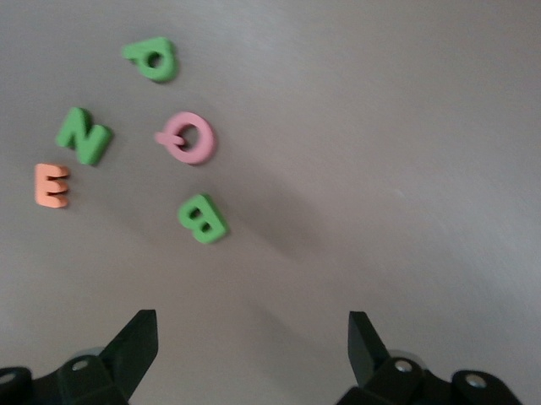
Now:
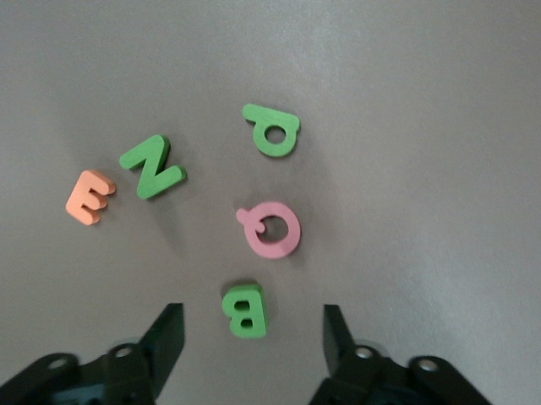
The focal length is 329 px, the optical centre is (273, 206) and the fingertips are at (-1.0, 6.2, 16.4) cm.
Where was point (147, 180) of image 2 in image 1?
[81, 147]
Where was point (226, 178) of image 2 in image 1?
[139, 117]
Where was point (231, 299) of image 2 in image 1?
[184, 212]
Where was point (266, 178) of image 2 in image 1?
[168, 100]
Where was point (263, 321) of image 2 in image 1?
[218, 221]
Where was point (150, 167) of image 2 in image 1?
[79, 135]
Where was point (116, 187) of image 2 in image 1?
[67, 169]
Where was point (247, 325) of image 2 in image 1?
[207, 229]
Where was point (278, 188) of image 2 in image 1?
[180, 103]
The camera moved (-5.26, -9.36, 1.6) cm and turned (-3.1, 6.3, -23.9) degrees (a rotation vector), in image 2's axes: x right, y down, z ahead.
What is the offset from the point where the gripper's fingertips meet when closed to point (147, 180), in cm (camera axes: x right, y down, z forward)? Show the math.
Match in image 1: (81, 147)
Lens distortion: small
With the camera's turn undone = (81, 147) rotated by (3.1, -6.3, 23.9) degrees = (75, 37)
Shift in y = 37 − 180 = -143 px
Pixels from centre = 37 − 206 = -169 px
Depth = (focal length × move down − pixels from centre × move ahead) / shift = (329 × (-9.36) − (-169) × 1.6) / (-143) = (-3079.44 − (-270.4)) / (-143) = -2809.04 / (-143) = 19.6 cm
Right of the camera = (x − centre x) × depth / focal length = (147 − 273) × 19.6 / 329 = -7.5 cm
Down from the camera = (y − centre y) × depth / focal length = (180 − 206) × 19.6 / 329 = -1.5 cm
From the fingertips = (right, down, depth) − fingertips = (-7.5, -1.5, 19.6) − (-1.0, 6.2, 16.4) = (-6.5, -7.7, 3.2) cm
If I closed now, would that point be between the fingertips? no
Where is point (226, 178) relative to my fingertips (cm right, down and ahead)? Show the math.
Match in image 1: (139, 117)
Lens distortion: small
With the camera's turn undone = (139, 117) rotated by (3.1, -6.3, 23.9) degrees = (148, 36)
Shift in y = 36 − 178 = -142 px
Pixels from centre = 36 − 206 = -170 px
Depth = (focal length × move down − pixels from centre × move ahead) / shift = (329 × (-9.36) − (-170) × 1.6) / (-142) = (-3079.44 − (-272)) / (-142) = -2807.44 / (-142) = 19.8 cm
Right of the camera = (x − centre x) × depth / focal length = (226 − 273) × 19.8 / 329 = -2.8 cm
Down from the camera = (y − centre y) × depth / focal length = (178 − 206) × 19.8 / 329 = -1.7 cm
From the fingertips = (right, down, depth) − fingertips = (-2.8, -1.7, 19.8) − (-1.0, 6.2, 16.4) = (-1.8, -7.9, 3.4) cm
If I closed now, would that point be between the fingertips? no
